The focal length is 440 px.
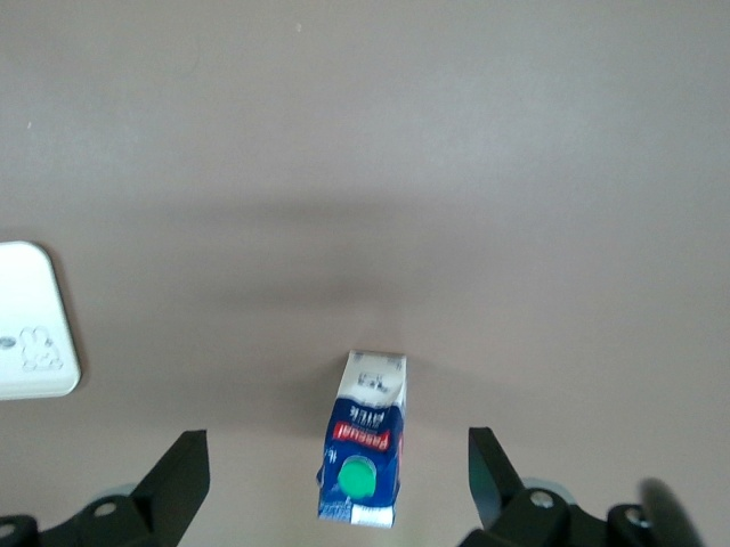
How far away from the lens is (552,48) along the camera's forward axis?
0.480 m

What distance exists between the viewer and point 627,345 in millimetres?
554

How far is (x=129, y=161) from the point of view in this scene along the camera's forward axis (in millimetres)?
549

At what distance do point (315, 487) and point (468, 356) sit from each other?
301 millimetres

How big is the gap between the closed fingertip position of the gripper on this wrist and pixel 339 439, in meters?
0.276

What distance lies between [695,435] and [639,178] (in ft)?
1.156

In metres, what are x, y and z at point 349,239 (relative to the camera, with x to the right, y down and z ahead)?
(-0.023, -0.044, 0.551)

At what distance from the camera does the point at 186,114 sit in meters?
0.529

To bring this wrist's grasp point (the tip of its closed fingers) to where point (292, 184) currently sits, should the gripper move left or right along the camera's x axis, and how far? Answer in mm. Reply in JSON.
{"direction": "left", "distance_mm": 81}

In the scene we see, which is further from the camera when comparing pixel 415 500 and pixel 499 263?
pixel 415 500

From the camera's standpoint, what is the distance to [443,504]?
635 millimetres

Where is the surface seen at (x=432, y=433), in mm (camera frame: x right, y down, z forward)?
(90, 219, 608)

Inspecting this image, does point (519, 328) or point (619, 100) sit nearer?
point (619, 100)

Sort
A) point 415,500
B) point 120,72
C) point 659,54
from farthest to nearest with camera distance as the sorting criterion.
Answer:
point 415,500
point 120,72
point 659,54

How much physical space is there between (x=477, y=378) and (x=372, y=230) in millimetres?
240

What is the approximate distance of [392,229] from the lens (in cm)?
54.3

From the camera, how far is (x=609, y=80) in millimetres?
483

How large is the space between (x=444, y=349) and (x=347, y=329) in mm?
129

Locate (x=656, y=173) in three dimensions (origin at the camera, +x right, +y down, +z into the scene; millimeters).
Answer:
(331, -117, 502)

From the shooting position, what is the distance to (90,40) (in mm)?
517

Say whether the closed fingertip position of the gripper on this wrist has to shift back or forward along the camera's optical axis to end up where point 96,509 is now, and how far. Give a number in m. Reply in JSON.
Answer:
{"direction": "back", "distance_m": 0.062}

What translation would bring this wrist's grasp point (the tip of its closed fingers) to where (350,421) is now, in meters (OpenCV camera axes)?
(-0.007, 0.089, 0.287)

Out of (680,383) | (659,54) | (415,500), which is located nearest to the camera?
(659,54)

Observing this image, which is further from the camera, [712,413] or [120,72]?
[712,413]

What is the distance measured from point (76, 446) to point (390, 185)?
0.609 m

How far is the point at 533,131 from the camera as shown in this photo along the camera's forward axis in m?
0.502

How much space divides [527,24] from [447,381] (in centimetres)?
43.4
